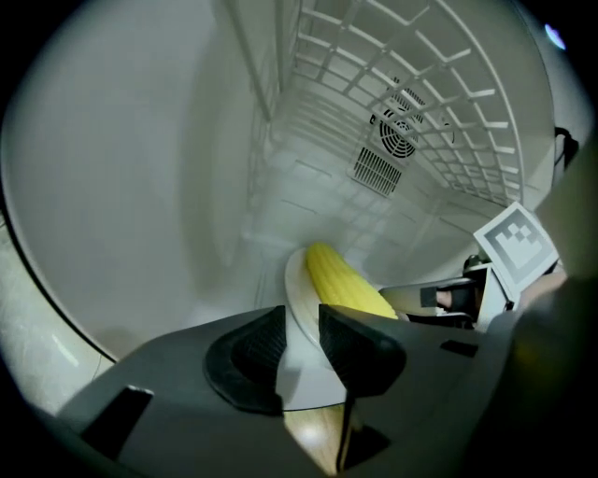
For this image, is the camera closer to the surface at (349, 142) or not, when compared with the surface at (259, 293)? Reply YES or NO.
NO.
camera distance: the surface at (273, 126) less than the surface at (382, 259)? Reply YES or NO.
YES.
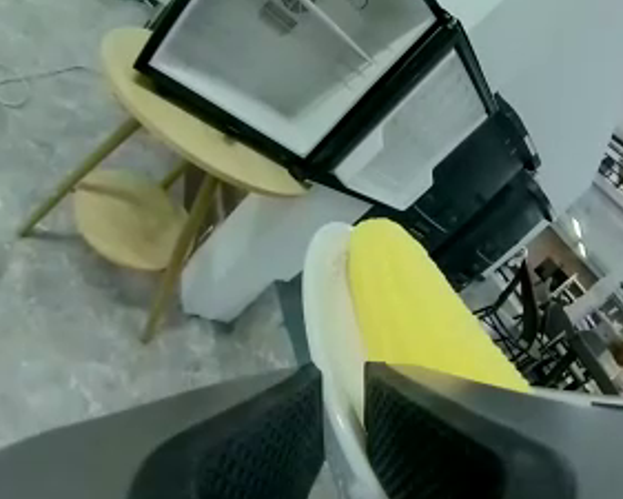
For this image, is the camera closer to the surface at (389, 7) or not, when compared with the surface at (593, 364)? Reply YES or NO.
YES.
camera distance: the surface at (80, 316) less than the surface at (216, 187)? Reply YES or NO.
NO.
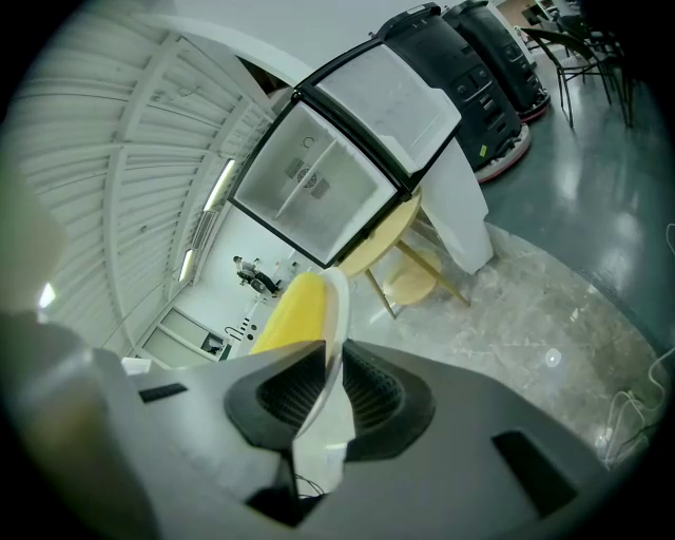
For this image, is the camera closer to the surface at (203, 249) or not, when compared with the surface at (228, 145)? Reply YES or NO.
NO.
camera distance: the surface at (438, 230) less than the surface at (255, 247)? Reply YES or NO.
YES.
